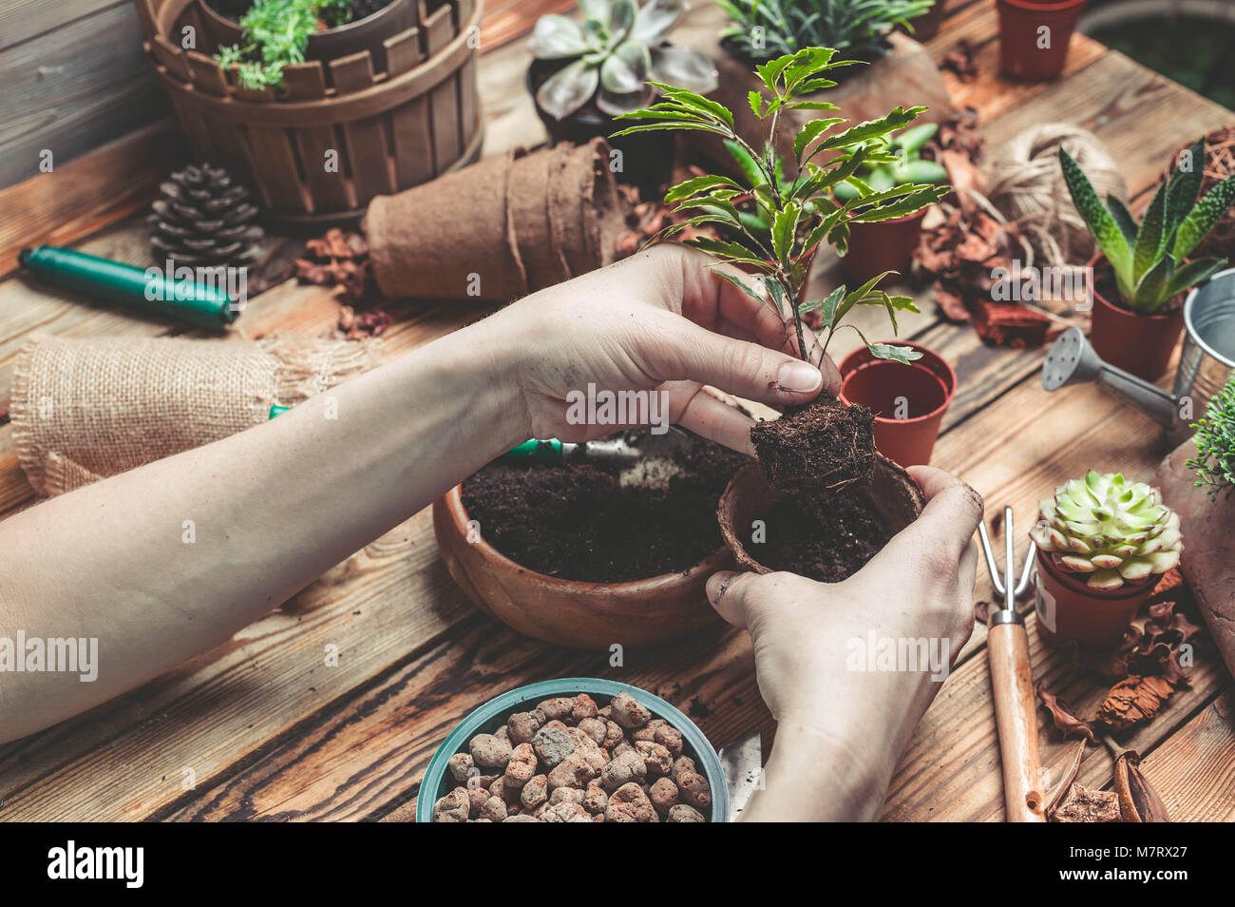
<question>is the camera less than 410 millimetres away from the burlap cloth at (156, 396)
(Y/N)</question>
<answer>N.</answer>
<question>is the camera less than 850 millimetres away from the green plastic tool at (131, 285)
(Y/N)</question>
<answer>N.</answer>
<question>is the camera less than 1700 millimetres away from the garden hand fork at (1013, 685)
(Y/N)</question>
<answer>Y.</answer>
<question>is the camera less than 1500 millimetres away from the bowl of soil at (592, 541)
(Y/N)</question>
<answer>Y.</answer>
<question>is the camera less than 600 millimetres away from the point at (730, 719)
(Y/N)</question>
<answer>N.</answer>
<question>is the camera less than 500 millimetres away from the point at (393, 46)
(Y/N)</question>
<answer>N.</answer>
